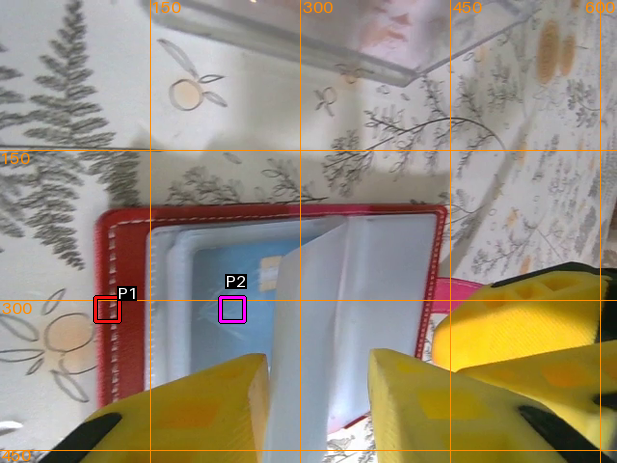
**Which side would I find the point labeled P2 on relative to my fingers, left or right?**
The point labeled P2? left.

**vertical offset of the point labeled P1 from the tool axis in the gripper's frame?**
1.3cm up relative to the gripper axis.

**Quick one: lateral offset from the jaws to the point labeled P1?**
I'd say 5.3cm to the left.

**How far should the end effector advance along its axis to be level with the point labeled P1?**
0.7cm more.

